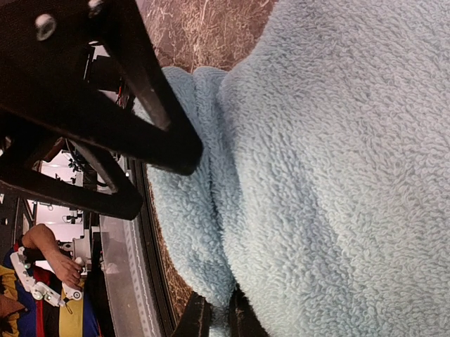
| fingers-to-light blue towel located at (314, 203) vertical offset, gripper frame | 51 mm up |
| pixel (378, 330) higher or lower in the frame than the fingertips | lower |
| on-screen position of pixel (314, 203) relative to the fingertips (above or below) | above |
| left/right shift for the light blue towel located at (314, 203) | 26 mm right |
